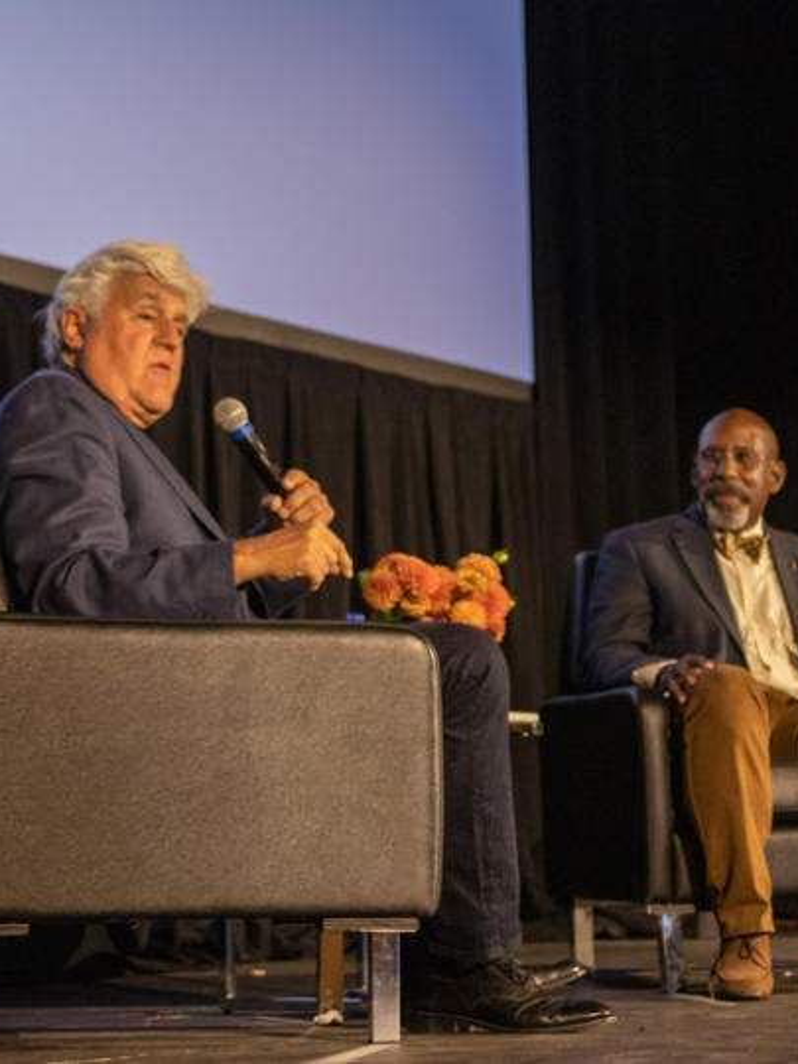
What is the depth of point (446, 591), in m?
3.193
